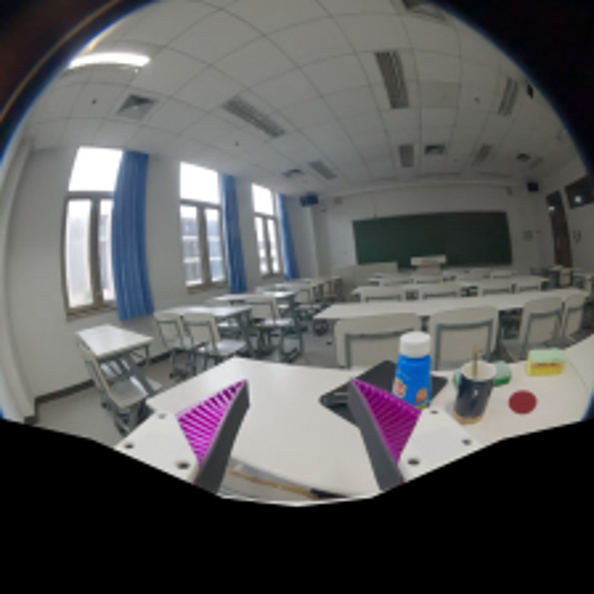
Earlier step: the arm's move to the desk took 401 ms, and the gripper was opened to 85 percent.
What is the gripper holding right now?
Nothing, it's open

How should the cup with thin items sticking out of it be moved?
Keep it upright and move it slowly so that nothing inside tips or falls out.

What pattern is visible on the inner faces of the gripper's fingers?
Magenta with dark ridges

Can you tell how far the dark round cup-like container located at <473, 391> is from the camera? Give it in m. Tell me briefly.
Estimated at 0.28 m.

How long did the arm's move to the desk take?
The arm's move to the desk took 401 ms.

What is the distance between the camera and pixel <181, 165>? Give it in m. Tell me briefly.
About 3.33 m.

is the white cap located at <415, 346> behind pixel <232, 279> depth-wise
Nope

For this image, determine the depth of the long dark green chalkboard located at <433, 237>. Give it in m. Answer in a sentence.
The camera is 5.42 m from the long dark green chalkboard located at <433, 237>.

